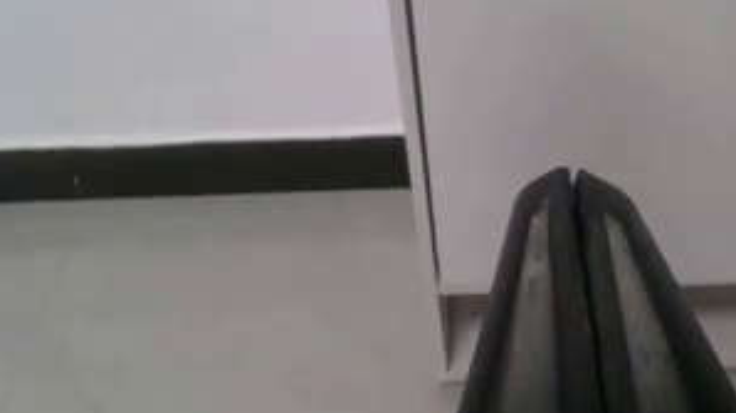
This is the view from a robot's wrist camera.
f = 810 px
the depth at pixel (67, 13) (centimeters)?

About 74.4cm.

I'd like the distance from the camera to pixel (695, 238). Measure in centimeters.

Roughly 54.2cm from the viewpoint.

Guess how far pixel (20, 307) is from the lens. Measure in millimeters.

799mm.

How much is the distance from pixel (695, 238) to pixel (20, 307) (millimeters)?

Looks like 610mm.

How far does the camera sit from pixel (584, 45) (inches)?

Close to 17.3in.

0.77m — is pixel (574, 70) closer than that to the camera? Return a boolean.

true

